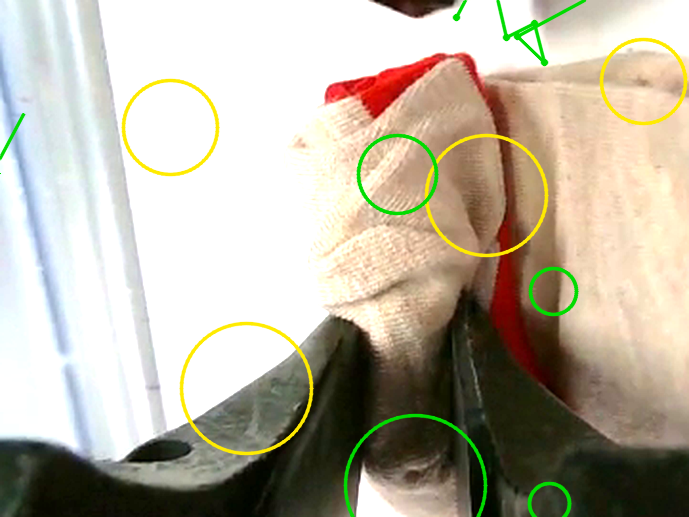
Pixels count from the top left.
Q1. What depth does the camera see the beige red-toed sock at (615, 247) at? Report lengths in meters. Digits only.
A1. 0.118

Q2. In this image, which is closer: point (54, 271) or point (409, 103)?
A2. point (409, 103)

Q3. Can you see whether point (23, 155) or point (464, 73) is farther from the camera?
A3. point (23, 155)

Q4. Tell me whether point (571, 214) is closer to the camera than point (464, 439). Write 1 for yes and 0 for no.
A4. 0

